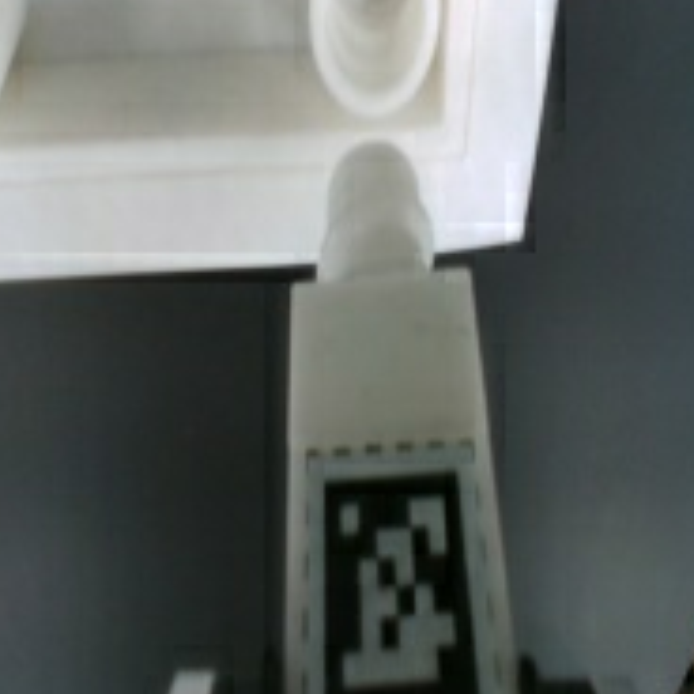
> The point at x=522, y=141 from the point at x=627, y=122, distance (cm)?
5.6 cm.
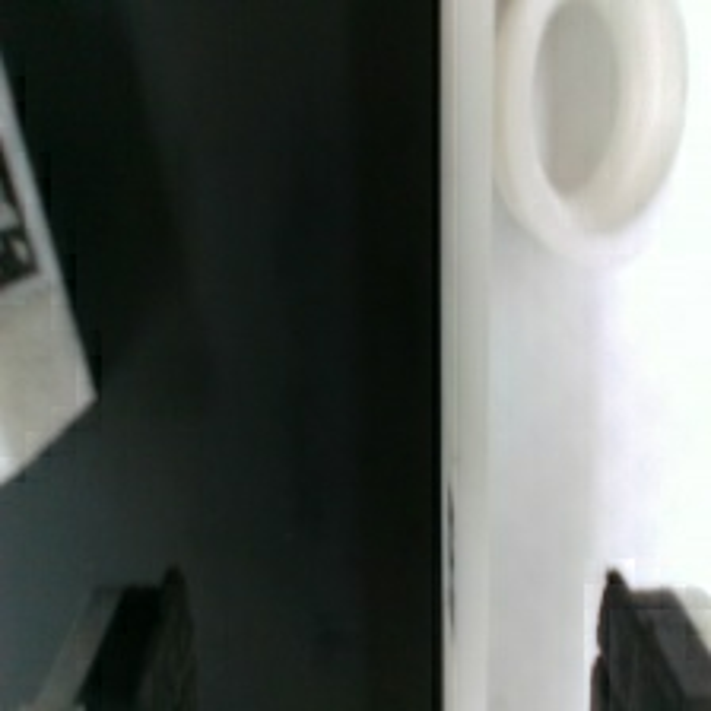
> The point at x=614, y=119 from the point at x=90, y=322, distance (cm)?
12.7 cm.
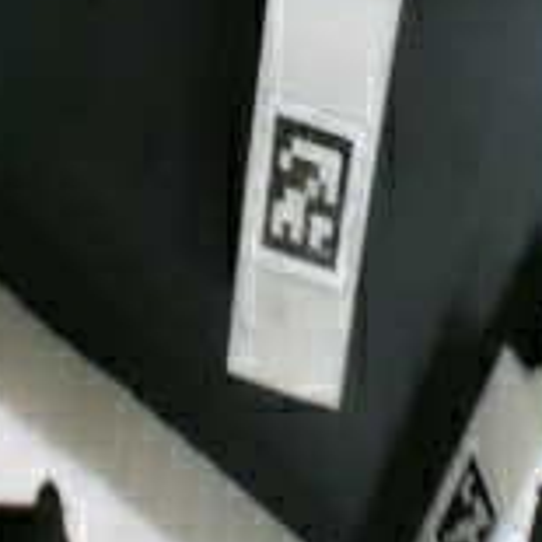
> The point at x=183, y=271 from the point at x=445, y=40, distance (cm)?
8.7 cm.
